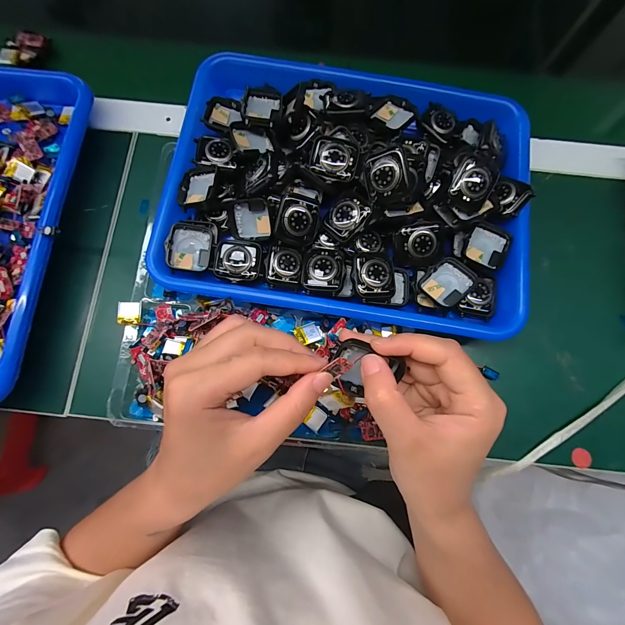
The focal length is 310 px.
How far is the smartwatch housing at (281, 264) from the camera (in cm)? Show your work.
Endpoints: (284, 247), (284, 287)
Actual size ≈ 3.5 cm
Size in pixels = 287 − 247 = 40 px
Depth = focal length × actual size / size in pixels = 310 × 3.5 / 40 = 27.1 cm
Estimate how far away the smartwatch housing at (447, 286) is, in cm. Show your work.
Endpoints: (462, 263), (432, 300)
Actual size ≈ 4.2 cm
Size in pixels = √((462 − 432)² + (300 − 263)²) = 48 px
Depth = focal length × actual size / size in pixels = 310 × 4.2 / 48 = 27.1 cm
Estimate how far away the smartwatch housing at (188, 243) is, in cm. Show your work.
Endpoints: (165, 244), (216, 244)
Actual size ≈ 4.5 cm
Size in pixels = 216 − 165 = 51 px
Depth = focal length × actual size / size in pixels = 310 × 4.5 / 51 = 27.4 cm
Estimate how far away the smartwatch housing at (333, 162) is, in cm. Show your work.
Endpoints: (309, 159), (358, 159)
Actual size ≈ 4.2 cm
Size in pixels = 358 − 309 = 49 px
Depth = focal length × actual size / size in pixels = 310 × 4.2 / 49 = 26.6 cm
